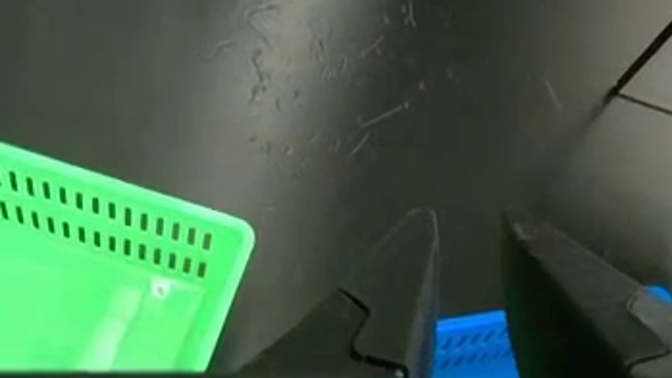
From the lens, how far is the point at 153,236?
292mm

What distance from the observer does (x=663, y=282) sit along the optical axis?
1.222 feet

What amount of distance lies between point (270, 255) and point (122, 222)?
77 mm

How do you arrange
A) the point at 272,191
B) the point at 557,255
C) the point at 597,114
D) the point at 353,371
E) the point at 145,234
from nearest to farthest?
the point at 353,371 < the point at 557,255 < the point at 145,234 < the point at 272,191 < the point at 597,114

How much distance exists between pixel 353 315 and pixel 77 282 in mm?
263

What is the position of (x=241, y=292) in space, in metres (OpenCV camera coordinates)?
(-0.045, 0.050, 0.323)

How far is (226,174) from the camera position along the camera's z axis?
35.2 centimetres

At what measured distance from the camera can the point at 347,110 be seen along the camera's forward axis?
0.390 m

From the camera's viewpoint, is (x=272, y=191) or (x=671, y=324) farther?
(x=272, y=191)

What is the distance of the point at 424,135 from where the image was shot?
39.3 cm

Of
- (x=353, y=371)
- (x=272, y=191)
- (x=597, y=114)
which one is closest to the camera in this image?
(x=353, y=371)

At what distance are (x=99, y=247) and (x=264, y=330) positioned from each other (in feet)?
0.280

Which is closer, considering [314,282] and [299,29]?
[314,282]

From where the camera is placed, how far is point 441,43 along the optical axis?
0.436 m

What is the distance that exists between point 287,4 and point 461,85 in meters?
0.129

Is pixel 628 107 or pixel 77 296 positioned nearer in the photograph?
pixel 77 296

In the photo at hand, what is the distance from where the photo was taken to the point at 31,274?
0.303 m

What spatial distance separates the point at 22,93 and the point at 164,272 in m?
0.130

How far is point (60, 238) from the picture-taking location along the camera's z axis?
308 millimetres

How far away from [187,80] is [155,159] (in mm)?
57

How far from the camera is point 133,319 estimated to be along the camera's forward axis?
0.989ft

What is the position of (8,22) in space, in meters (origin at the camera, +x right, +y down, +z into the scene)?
(-0.182, -0.095, 0.373)

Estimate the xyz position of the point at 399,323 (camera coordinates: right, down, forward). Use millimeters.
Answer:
(7, 14, 69)
